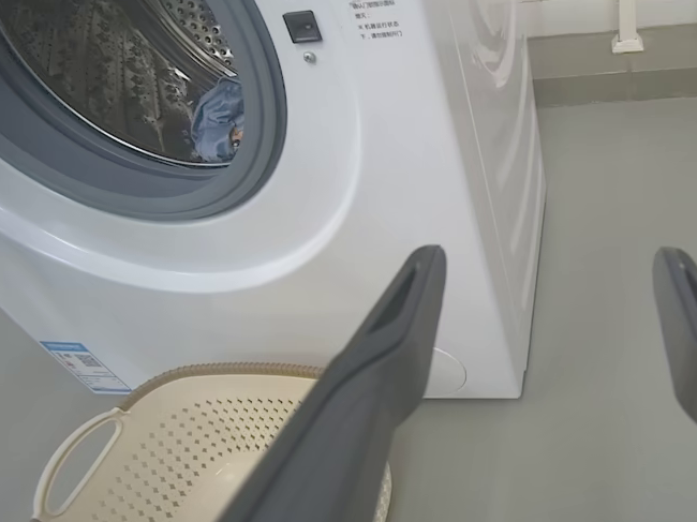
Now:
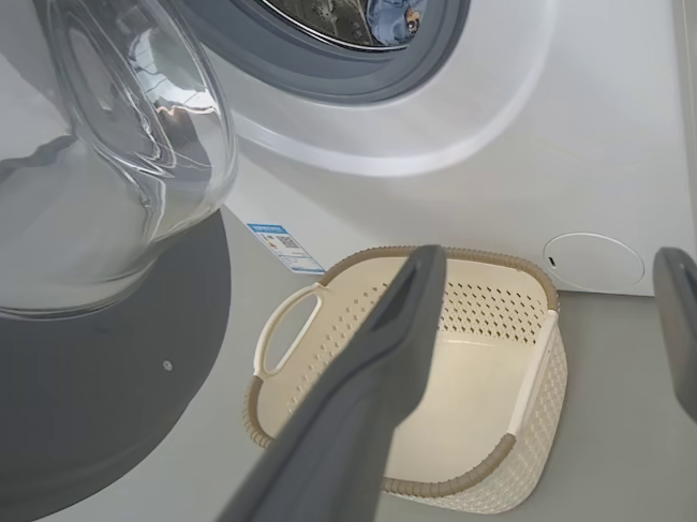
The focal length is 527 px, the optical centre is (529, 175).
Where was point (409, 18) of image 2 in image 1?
[234, 137]
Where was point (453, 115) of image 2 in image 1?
[269, 235]
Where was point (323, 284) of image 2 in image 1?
[124, 409]
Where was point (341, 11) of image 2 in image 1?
[169, 118]
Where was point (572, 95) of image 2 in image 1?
[379, 223]
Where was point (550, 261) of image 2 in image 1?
hidden
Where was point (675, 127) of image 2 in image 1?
[471, 250]
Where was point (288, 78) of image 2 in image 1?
[95, 194]
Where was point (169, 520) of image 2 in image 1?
out of view
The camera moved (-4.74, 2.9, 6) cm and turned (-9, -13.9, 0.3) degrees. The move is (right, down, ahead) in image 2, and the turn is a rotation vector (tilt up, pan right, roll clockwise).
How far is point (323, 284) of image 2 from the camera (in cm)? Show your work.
Same point in image 1: (124, 409)
Lens distortion: too large to triangulate
Depth by eye ≈ 55.7 cm
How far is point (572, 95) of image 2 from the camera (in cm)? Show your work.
Same point in image 1: (379, 223)
Lens distortion: small
Without the rotation = (379, 223) rotated by (9, 13.9, -0.3) degrees = (511, 140)
Disparity in x = 511 - 572 = -61 px
Pixels from centre = 511 - 529 = -18 px
Depth = (focal length · move right - pixels from centre · move ahead) / disparity = (527 · (-4.74) - (-18) · 6) / (-61) = (-2497.98 - (-108)) / (-61) = -2389.98 / (-61) = 39.2 cm
